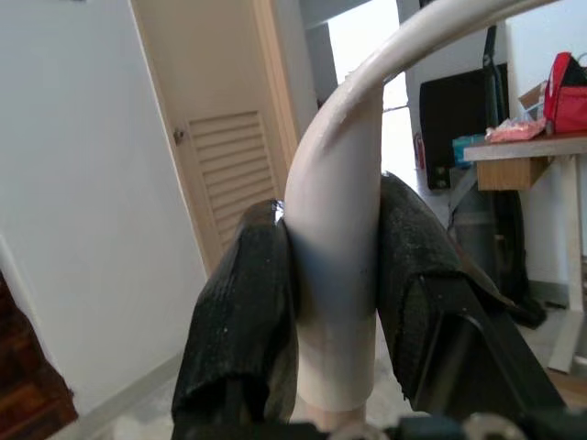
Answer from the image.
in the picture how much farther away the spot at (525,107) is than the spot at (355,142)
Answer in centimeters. 101.3
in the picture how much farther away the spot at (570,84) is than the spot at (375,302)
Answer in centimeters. 76.6
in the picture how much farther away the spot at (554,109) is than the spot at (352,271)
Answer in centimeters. 79.4
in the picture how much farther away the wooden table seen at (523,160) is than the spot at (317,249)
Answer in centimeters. 79.6
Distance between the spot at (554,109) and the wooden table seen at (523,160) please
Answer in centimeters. 14.0
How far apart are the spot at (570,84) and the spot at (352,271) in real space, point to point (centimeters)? 103.6
